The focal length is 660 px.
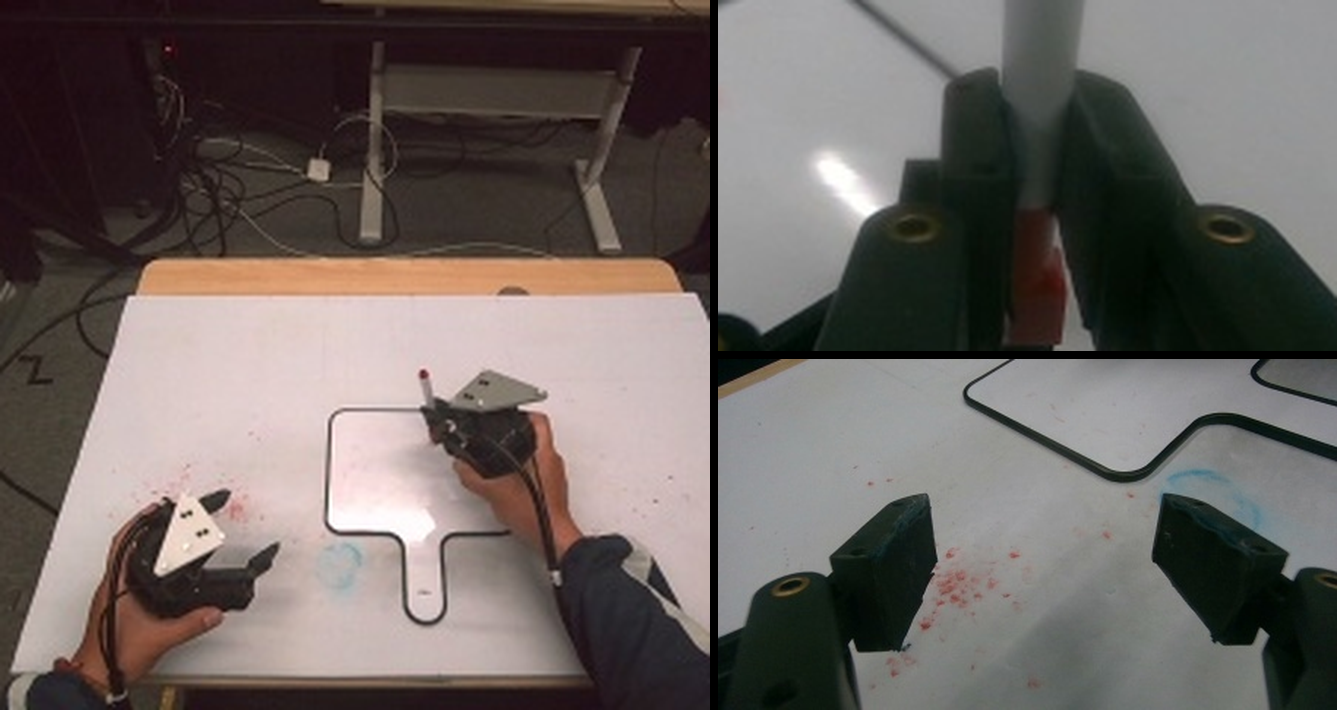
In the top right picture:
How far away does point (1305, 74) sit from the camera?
211 millimetres

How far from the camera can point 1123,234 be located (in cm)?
7.9

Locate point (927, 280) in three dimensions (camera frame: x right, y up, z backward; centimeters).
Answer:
(-1.0, -1.0, -6.5)

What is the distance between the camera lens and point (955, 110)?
0.092 meters

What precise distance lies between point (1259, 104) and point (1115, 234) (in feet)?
0.447

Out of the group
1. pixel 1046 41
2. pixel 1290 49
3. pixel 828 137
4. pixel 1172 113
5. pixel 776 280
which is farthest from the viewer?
pixel 1290 49

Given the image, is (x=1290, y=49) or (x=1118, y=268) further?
(x=1290, y=49)

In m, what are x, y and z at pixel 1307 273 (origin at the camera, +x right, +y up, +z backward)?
(0.027, -0.009, -0.067)

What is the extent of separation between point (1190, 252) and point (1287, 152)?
0.132 m

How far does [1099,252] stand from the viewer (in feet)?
0.268

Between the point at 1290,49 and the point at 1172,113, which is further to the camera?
the point at 1290,49

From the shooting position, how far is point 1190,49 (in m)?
0.208

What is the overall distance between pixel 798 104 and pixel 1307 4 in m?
0.178

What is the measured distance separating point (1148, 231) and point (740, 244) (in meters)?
0.097

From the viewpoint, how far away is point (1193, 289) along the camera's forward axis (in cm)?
6.9

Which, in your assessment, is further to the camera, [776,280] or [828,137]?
[828,137]

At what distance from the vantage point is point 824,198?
0.148m

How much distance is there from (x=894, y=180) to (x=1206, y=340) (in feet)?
0.337

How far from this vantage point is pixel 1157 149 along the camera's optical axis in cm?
8.4

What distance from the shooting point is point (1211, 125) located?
0.190 m

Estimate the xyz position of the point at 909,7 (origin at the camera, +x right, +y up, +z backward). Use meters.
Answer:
(-0.036, 0.051, -0.195)

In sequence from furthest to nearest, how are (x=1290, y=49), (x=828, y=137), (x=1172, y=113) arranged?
(x=1290, y=49)
(x=1172, y=113)
(x=828, y=137)

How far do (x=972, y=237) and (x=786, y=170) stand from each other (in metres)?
0.087
